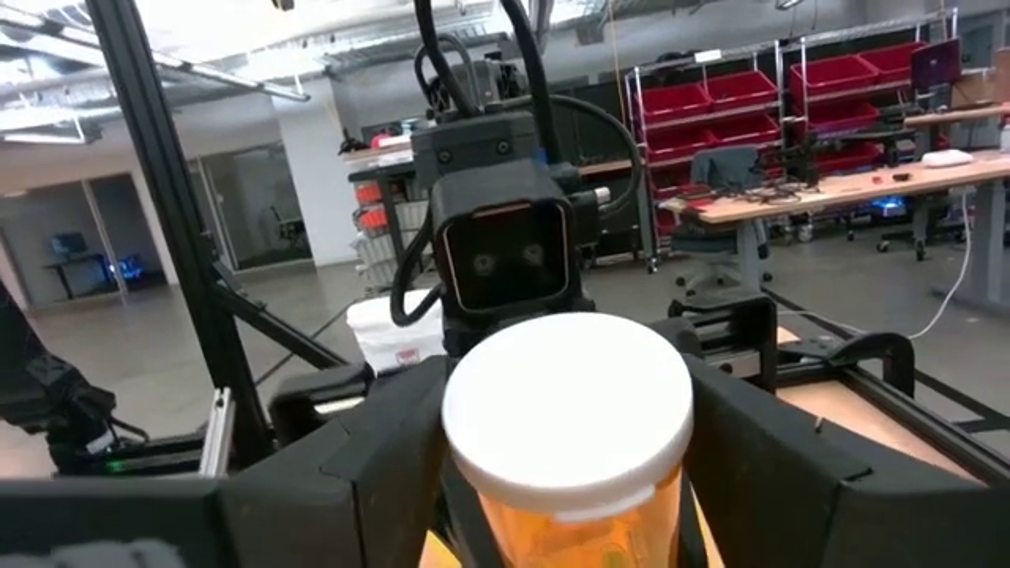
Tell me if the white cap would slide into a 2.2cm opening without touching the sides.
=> no
